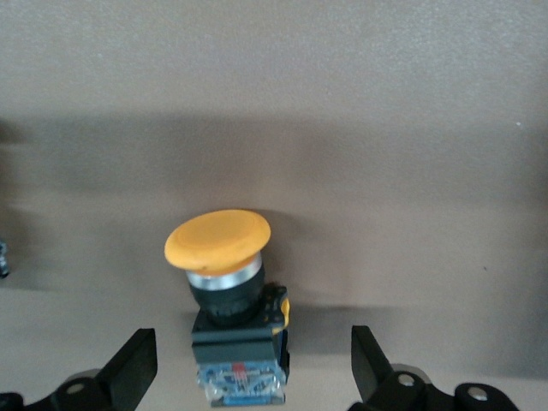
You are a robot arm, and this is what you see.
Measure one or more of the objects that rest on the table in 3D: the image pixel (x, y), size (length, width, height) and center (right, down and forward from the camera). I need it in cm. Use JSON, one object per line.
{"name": "yellow push button switch", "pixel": [221, 242], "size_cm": [3.6, 1.4, 3.1], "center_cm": [-1.9, 1.2, 12.5]}

